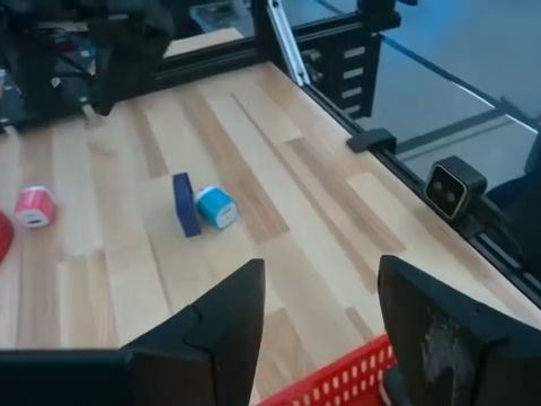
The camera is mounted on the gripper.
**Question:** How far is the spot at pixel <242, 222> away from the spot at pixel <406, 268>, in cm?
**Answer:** 29.9

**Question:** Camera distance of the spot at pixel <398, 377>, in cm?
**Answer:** 22.3

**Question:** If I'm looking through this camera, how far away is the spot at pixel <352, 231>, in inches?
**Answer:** 14.3

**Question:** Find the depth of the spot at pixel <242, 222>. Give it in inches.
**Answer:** 15.2

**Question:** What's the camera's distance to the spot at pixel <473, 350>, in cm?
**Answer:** 5.8

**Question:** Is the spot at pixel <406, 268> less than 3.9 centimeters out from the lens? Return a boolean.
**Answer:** False

